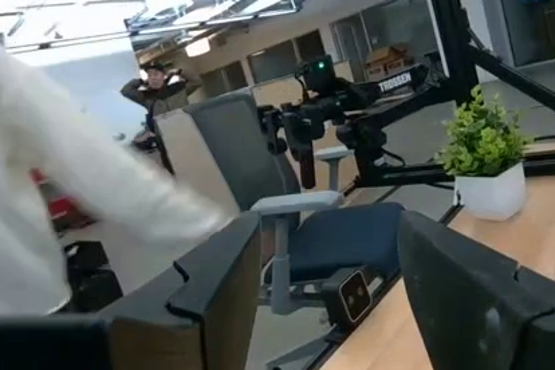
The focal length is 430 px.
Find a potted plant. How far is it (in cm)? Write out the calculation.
Pixel: (481, 153)
Edges: (479, 216), (484, 100)
Span in pixels = sqrt((484 - 479)**2 + (216 - 100)**2) = 116 px
True span ~ 16.1 cm
Depth = focal length * true span / span in pixels = 430 * 16.1 / 116 = 59.7 cm
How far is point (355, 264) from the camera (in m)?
1.249
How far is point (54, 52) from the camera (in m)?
4.961
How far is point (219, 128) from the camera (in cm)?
146.1
